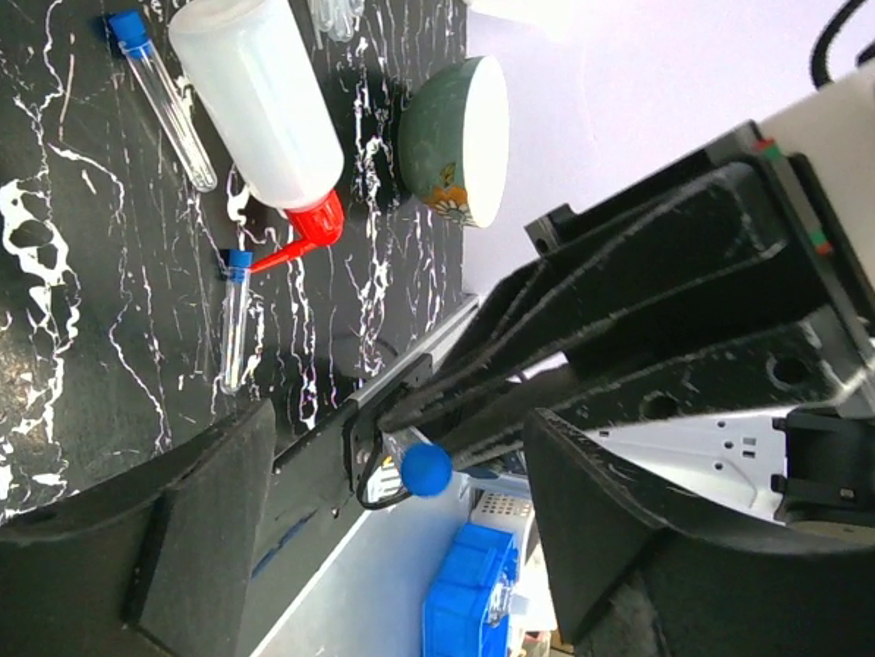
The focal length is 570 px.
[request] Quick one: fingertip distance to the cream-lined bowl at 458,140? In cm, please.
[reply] It measures 38.1 centimeters.
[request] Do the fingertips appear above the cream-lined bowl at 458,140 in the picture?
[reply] No.
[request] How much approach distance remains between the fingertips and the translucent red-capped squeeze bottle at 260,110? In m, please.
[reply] Still 0.188 meters.
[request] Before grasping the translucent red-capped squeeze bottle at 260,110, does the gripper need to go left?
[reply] yes
